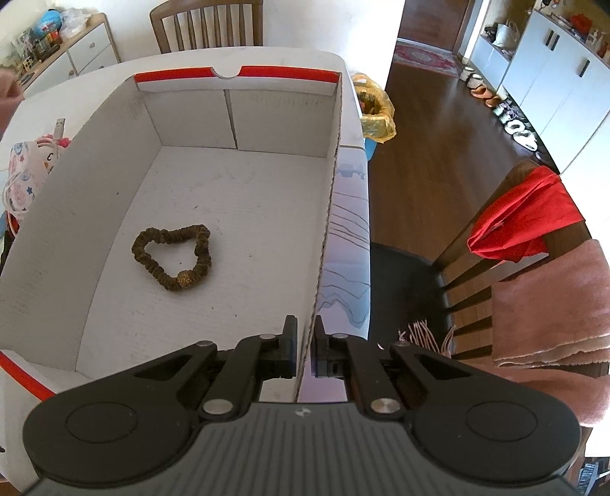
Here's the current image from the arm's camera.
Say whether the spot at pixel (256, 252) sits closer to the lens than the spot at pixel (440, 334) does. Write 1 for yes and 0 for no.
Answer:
1
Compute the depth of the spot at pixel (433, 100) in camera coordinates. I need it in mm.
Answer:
~1559 millimeters
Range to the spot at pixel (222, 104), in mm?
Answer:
~231 millimeters
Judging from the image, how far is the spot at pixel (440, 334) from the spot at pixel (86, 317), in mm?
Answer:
~570 millimeters
